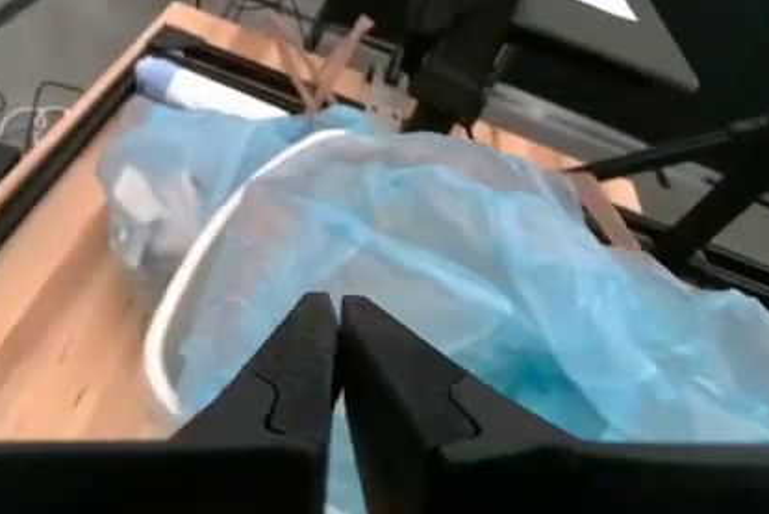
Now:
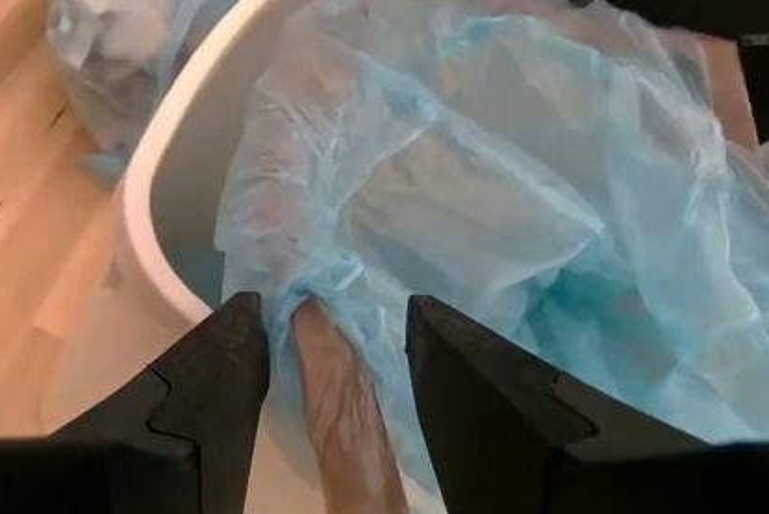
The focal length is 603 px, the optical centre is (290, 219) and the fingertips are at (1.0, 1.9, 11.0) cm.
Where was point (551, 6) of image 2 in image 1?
[453, 157]
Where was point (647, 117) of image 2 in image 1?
[528, 230]
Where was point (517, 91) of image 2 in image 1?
[437, 221]
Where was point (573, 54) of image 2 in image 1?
[469, 190]
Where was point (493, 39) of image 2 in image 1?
[411, 185]
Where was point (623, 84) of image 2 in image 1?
[507, 208]
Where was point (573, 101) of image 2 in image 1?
[476, 223]
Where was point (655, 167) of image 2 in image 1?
[543, 264]
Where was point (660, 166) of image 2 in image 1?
[547, 263]
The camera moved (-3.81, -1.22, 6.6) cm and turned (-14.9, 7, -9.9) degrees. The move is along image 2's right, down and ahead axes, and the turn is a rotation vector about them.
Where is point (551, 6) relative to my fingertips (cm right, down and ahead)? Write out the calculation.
Same point in image 1: (453, 157)
Lens distortion: small
With the camera's turn undone = (453, 157) rotated by (14.9, -7, 9.9) degrees = (405, 19)
Disparity in x = 405 − 551 = -146 px
Pixels from centre = 405 − 290 = 115 px
Depth = (focal length × move right − pixels from centre × move ahead) / disparity = (603 × (-3.81) − 115 × 6.6) / (-146) = (-2297.43 − 759) / (-146) = -3056.43 / (-146) = 20.9 cm
Right of the camera = (x − centre x) × depth / focal length = (551 − 290) × 20.9 / 603 = 9.0 cm
Down from the camera = (y − centre y) × depth / focal length = (6 − 219) × 20.9 / 603 = -7.4 cm
Offset = (right, down, depth) − fingertips = (9.0, -7.4, 20.9) − (1.0, 1.9, 11.0) = (8.0, -9.3, 9.9) cm
Between the fingers? no
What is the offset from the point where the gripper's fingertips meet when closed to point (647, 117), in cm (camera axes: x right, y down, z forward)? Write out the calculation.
Same point in image 1: (528, 230)
Lens distortion: small
With the camera's turn undone = (528, 230) rotated by (14.9, -7, 9.9) degrees = (458, 108)
Disparity in x = 458 − 647 = -189 px
Pixels from centre = 458 − 290 = 168 px
Depth = (focal length × move right − pixels from centre × move ahead) / disparity = (603 × (-3.81) − 168 × 6.6) / (-189) = (-2297.43 − 1108.8) / (-189) = -3406.23 / (-189) = 18.0 cm
Right of the camera ≈ 10.8 cm
Down from the camera ≈ -3.1 cm
Offset = (right, down, depth) − fingertips = (10.8, -3.1, 18.0) − (1.0, 1.9, 11.0) = (9.8, -5.0, 7.0) cm
Between the fingers? no
